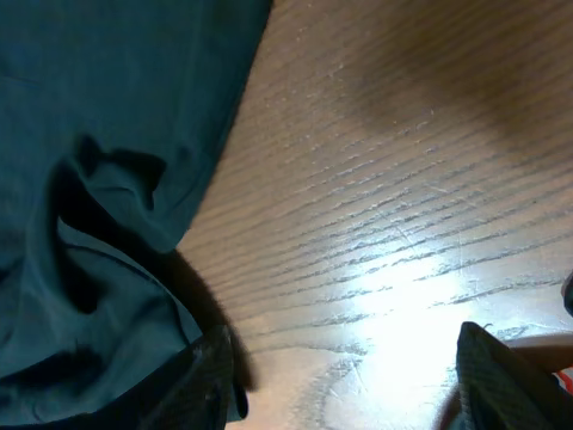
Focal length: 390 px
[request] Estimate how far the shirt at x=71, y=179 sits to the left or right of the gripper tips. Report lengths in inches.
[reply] Roughly 6.1 inches to the left.
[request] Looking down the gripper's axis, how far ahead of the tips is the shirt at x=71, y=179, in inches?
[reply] Around 5.2 inches to go.
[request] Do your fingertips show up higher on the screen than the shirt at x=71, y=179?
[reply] No.
